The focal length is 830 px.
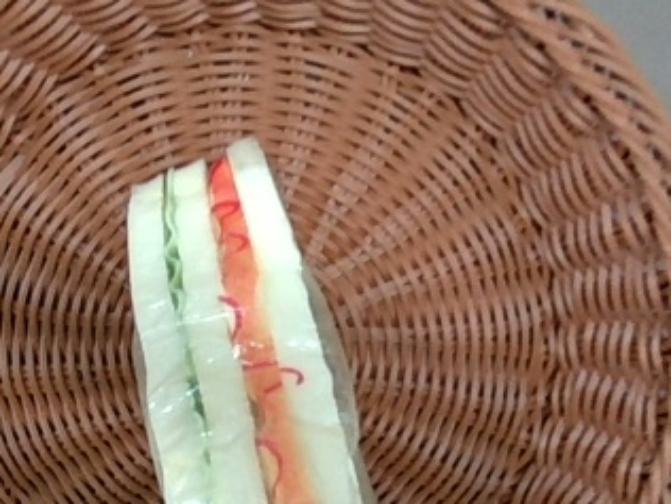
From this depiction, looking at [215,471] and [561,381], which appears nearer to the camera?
[215,471]

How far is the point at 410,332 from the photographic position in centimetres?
28.9

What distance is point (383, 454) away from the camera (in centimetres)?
29.8

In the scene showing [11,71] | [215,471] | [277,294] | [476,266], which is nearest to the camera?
[215,471]

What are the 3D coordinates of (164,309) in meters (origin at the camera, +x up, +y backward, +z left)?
(-0.016, -0.232, 0.049)

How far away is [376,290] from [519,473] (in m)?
0.088

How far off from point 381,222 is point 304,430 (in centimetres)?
10.1

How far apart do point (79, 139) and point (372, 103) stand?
0.101m

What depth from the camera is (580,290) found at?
28.5 cm

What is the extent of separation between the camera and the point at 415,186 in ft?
0.941

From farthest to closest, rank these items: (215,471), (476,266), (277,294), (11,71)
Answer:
1. (476,266)
2. (11,71)
3. (277,294)
4. (215,471)

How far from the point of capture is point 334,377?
0.216 m

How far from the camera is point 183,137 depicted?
11.10 inches

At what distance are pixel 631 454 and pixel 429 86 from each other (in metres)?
0.138

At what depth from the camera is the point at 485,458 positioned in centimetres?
29.9

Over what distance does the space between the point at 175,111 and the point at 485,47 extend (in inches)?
4.08

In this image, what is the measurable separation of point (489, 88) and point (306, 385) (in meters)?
0.121

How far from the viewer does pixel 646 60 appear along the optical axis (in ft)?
1.001

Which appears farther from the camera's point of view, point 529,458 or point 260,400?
point 529,458

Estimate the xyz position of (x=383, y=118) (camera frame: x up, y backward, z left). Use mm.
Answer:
(45, -287, -16)

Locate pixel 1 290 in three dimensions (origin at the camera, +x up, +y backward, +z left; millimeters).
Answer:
(-13, -284, 118)

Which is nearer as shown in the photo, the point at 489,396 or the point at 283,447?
the point at 283,447

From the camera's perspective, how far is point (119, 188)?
28.1 cm
